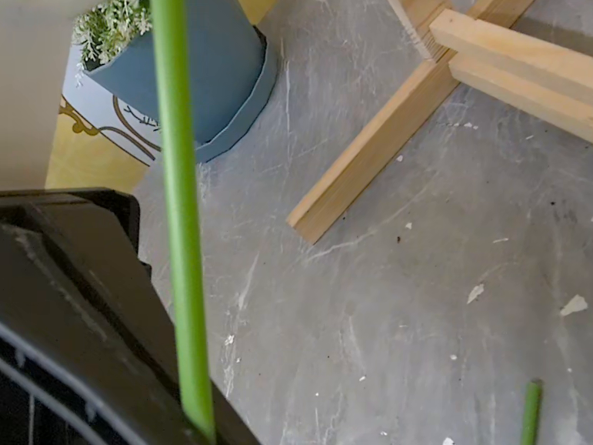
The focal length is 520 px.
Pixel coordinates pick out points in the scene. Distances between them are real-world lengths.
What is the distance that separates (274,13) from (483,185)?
31.8 centimetres

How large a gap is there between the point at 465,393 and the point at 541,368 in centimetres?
3.3

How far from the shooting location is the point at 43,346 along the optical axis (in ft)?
0.264

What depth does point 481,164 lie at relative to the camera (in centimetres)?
32.0

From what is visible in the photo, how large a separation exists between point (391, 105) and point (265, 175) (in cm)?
12.1

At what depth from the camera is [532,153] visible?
30.6 centimetres

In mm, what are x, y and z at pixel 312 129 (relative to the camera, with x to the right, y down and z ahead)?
(9, -64, 424)

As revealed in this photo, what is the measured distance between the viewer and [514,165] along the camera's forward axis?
0.309 m

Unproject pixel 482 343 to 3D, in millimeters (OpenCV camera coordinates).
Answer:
(87, 56, 268)

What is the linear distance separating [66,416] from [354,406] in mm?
226

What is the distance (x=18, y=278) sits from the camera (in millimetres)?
90

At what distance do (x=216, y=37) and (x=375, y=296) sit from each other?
9.49 inches

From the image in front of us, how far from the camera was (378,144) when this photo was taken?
35.2 centimetres

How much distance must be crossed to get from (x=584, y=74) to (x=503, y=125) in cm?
6.8

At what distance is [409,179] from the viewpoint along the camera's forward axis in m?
0.344

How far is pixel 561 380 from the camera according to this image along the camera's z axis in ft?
0.791

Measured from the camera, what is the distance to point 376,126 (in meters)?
0.349

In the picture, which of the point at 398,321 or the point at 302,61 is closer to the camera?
the point at 398,321

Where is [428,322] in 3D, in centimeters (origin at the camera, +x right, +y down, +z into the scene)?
(6.7, 5.1, 28.8)
